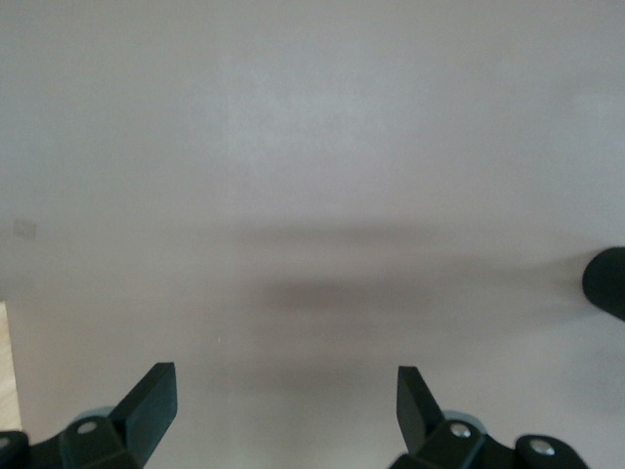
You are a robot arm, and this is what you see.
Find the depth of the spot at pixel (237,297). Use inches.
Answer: 20.8
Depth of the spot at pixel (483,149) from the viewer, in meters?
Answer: 0.491
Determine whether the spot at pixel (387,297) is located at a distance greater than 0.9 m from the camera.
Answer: No.
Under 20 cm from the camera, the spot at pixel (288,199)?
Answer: No.
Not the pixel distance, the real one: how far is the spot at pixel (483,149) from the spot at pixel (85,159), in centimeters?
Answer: 52.3
